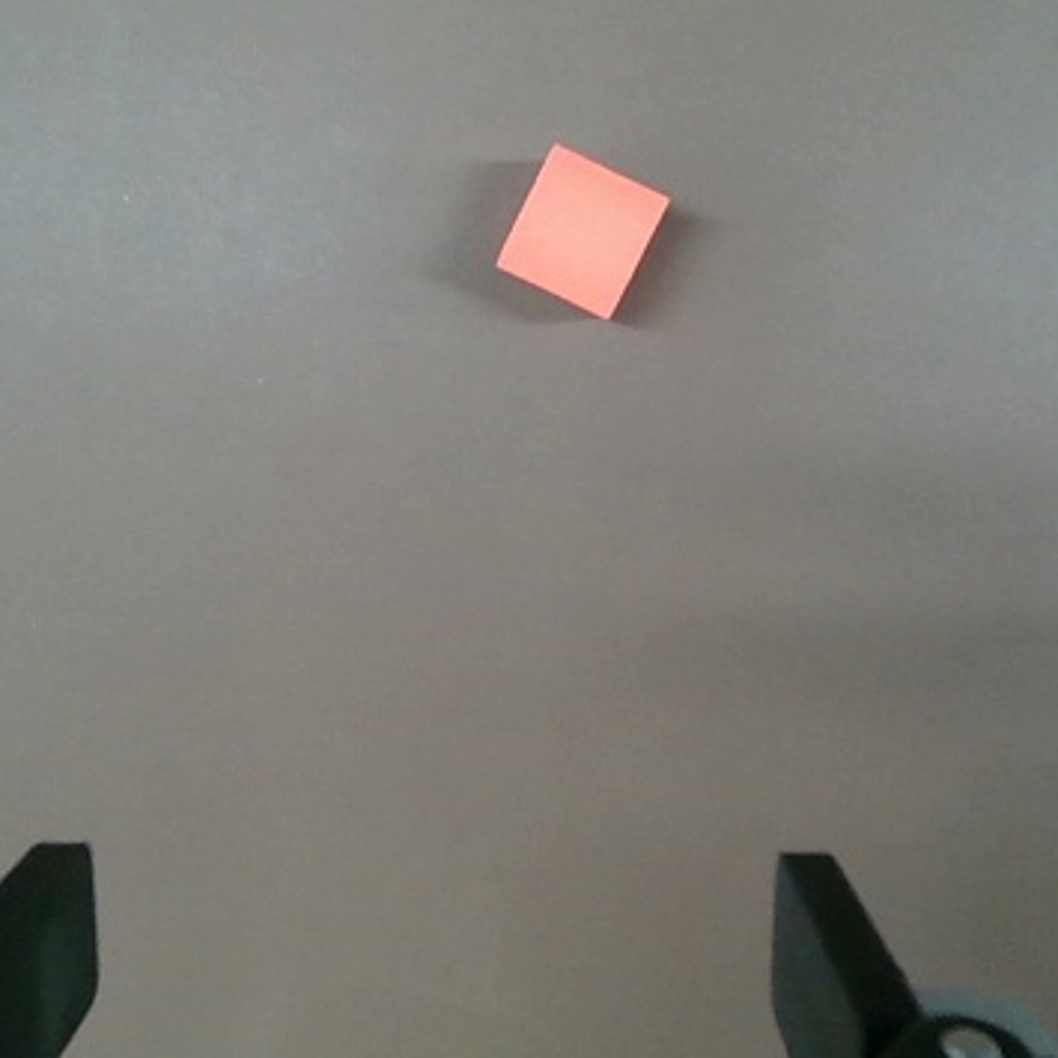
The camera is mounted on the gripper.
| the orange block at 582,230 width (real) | 2 in |
